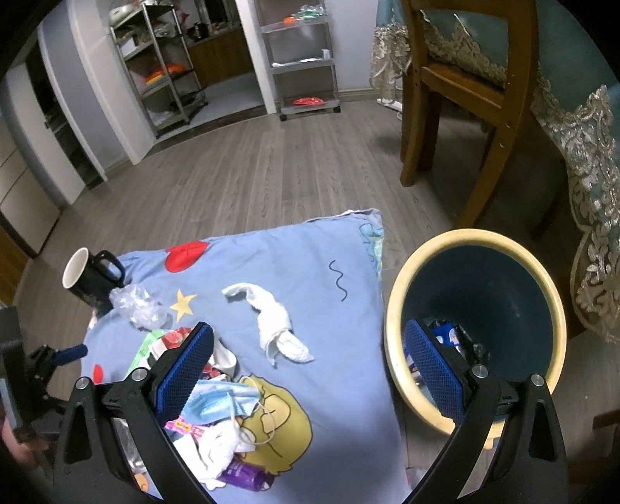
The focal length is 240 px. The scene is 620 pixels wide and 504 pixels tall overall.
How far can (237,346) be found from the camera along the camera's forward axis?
0.863ft

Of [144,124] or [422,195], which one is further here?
[144,124]

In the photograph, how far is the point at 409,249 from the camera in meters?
0.584

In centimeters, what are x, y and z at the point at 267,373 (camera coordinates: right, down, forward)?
(-4.8, 13.0, 23.8)

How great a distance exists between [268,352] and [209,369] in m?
0.076

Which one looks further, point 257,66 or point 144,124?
point 144,124

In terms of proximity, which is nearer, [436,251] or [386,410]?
[386,410]

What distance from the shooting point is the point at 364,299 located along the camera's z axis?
0.272 metres

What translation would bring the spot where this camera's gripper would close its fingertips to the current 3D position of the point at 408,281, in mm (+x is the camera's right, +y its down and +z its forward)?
(106, -8, 118)

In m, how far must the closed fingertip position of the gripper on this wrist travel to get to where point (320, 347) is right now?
0.136

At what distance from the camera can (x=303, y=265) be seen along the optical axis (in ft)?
1.023

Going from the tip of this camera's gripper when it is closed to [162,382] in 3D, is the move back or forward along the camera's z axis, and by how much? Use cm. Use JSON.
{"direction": "back", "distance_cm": 6.8}

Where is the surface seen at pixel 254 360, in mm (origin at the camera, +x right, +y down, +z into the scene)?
(-64, 119, 249)

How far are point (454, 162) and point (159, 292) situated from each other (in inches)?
40.33

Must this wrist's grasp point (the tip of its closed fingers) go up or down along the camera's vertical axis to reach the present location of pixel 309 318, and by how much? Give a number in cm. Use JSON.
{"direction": "down", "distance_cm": 3.6}

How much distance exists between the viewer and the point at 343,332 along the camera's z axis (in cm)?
25.4

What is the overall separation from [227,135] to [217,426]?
140.2 cm

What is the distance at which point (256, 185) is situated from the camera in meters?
0.848

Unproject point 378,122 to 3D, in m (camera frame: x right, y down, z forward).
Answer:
(0.335, -0.665, 1.022)

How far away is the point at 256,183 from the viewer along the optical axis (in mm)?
851

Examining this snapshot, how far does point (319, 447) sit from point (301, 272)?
21.3 cm

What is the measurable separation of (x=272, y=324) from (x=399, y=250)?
0.443m

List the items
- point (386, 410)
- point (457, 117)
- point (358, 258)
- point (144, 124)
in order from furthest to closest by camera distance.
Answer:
1. point (144, 124)
2. point (457, 117)
3. point (358, 258)
4. point (386, 410)

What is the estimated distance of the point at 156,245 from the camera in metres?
0.759

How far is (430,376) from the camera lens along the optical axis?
80 mm

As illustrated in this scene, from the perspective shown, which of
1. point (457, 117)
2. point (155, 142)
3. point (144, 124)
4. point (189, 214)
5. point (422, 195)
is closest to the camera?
point (422, 195)

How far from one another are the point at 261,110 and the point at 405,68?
1.180 meters
